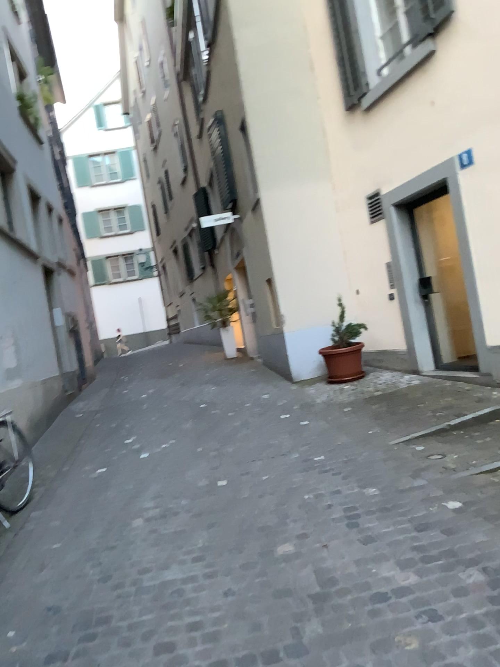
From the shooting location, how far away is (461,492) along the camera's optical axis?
333 cm

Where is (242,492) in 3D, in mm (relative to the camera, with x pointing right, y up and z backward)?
(-46, -1146, -3826)

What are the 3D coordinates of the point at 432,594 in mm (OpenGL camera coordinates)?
(779, -1136, -2354)

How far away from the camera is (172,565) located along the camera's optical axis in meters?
2.92

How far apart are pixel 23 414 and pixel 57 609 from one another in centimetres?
266

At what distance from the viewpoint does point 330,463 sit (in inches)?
163

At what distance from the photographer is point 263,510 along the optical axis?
3.47 metres

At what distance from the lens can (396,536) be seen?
289 centimetres

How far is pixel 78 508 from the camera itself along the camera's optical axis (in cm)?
394

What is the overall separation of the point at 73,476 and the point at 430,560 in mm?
3112

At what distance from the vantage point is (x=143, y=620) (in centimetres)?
246

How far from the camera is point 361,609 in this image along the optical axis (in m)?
2.31

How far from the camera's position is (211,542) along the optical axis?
3133 mm

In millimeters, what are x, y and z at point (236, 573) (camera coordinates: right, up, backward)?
(-59, -1227, -2756)
